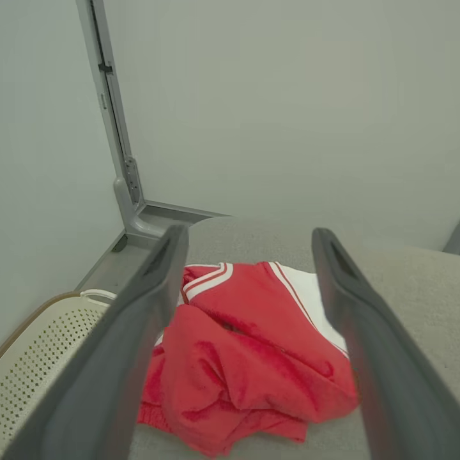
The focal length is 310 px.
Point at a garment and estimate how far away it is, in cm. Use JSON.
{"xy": [250, 374], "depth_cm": 24.7}
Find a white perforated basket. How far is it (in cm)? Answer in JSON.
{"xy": [11, 384], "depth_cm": 52.8}
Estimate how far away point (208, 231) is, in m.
0.54
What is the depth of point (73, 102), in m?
0.64
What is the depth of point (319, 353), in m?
0.28
